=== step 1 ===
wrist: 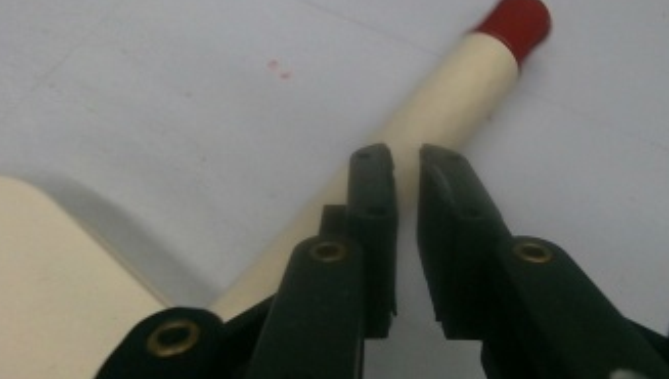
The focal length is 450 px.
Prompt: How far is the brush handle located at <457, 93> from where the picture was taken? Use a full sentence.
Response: The brush handle located at <457, 93> has a depth from the camera of 13.1 cm.

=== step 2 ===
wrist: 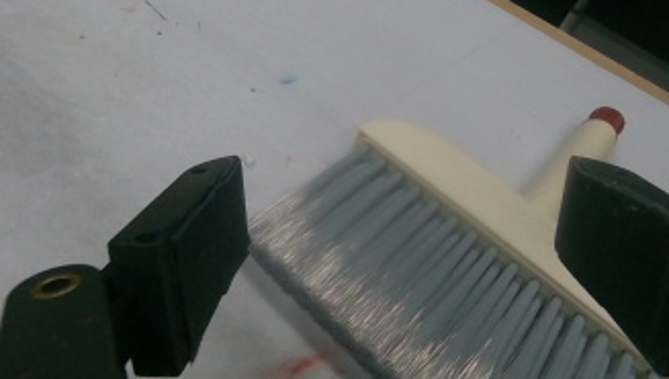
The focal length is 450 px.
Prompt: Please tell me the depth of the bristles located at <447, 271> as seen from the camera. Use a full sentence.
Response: The estimated depth of the bristles located at <447, 271> from the camera is 16.5 cm.

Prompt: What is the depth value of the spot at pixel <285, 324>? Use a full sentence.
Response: From the viewpoint of this photo, the spot at pixel <285, 324> is 15.0 cm away.

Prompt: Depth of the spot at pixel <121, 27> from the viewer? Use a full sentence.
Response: From the viewpoint of this photo, the spot at pixel <121, 27> is 23.3 cm away.

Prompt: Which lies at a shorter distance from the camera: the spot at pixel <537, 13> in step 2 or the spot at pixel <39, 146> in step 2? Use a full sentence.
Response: Measured from the camera, the closer of the spot at pixel <537, 13> in step 2 and the spot at pixel <39, 146> in step 2 is the spot at pixel <39, 146> in step 2.

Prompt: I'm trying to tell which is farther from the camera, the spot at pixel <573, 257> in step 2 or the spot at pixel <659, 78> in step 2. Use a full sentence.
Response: Measured from the camera, the farther of the spot at pixel <573, 257> in step 2 and the spot at pixel <659, 78> in step 2 is the spot at pixel <659, 78> in step 2.

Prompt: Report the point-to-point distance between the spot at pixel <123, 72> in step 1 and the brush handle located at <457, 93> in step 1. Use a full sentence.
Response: The actual distance between the spot at pixel <123, 72> in step 1 and the brush handle located at <457, 93> in step 1 is close to 10.8 cm.

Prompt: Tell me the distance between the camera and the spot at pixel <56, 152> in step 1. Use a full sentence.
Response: From the lens, the spot at pixel <56, 152> in step 1 is about 13.7 cm away.

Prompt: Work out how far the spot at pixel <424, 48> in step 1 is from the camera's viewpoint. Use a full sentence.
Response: The spot at pixel <424, 48> in step 1 sits 16.2 cm from the camera.

